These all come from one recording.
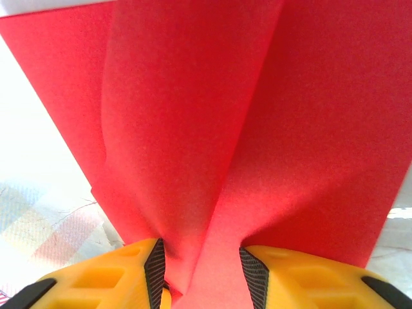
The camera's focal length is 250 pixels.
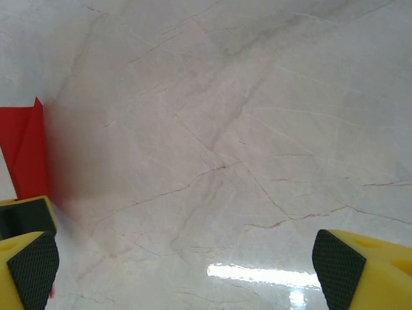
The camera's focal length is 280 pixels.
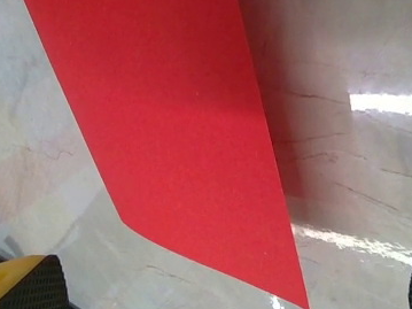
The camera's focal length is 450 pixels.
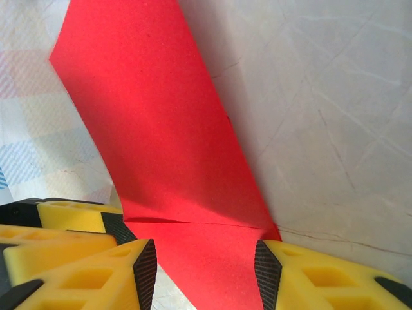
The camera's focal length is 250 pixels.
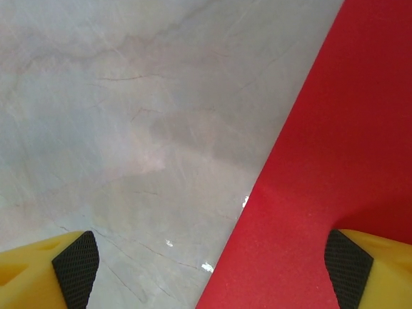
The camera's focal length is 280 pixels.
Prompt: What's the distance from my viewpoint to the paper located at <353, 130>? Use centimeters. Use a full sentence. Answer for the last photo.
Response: The distance between the camera and the paper located at <353, 130> comes out to 8.2 centimeters.

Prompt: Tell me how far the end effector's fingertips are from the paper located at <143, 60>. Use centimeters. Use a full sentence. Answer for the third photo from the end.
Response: The distance separating the paper located at <143, 60> from the fingertips is 6.5 centimeters.

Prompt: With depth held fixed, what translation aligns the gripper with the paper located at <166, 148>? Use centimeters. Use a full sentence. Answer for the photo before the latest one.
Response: For a straight-on approach to the paper located at <166, 148>, shift the end effector 1.6 centimeters left and 3.0 centimeters up.

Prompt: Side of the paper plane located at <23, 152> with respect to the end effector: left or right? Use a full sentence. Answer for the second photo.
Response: Compared with the jaws, the paper plane located at <23, 152> is off to the left.

